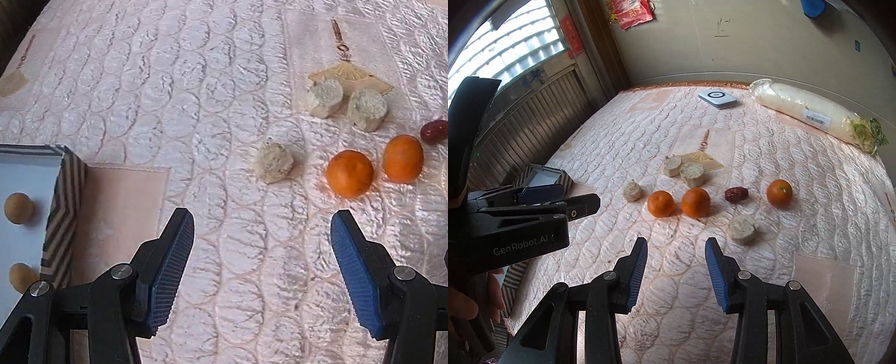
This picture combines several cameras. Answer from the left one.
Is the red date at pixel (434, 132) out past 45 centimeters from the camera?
No.
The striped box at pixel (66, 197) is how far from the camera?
About 7.7 inches.
